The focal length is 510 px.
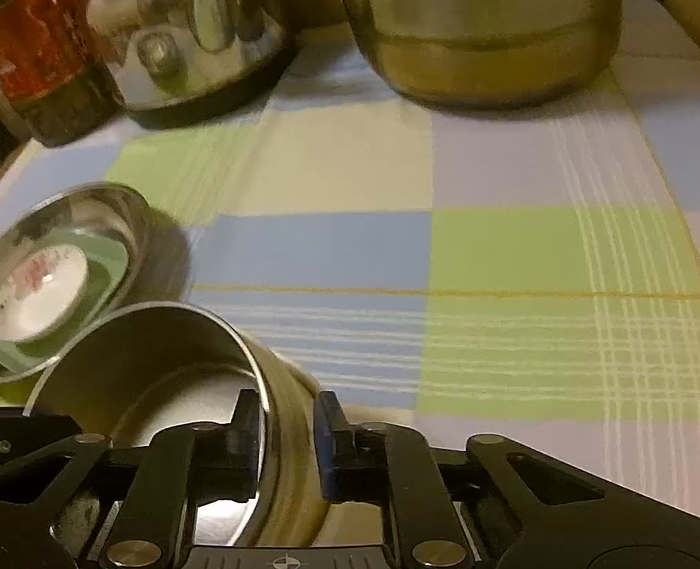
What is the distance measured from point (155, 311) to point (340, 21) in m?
0.548

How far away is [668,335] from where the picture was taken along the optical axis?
24.7 centimetres

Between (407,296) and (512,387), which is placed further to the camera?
(407,296)

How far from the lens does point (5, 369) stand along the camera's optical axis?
0.335 metres

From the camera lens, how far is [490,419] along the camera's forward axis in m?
0.247

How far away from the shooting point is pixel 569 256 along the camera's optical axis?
0.974ft

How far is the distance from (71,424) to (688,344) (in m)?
0.296

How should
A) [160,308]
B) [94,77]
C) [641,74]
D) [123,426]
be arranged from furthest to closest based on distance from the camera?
[94,77] > [641,74] > [123,426] > [160,308]

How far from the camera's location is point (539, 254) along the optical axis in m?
0.304

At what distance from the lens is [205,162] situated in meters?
0.465

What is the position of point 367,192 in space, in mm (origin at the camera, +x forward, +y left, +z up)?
(379, -13, 67)

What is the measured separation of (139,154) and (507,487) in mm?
529

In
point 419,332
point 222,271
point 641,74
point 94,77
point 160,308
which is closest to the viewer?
point 160,308

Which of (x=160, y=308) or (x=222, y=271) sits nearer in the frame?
(x=160, y=308)

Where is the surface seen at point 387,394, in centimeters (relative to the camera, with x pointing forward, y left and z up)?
(27.1, -2.1, -5.8)

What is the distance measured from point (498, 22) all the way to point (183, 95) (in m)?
0.328

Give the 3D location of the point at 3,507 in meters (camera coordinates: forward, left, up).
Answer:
(0.056, 0.048, -0.032)

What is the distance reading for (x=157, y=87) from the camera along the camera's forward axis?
497 millimetres

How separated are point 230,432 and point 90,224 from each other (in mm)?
382

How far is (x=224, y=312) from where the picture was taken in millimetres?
338

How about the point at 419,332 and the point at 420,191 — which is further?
the point at 420,191

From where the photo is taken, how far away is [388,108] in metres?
0.443

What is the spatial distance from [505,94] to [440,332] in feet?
0.684
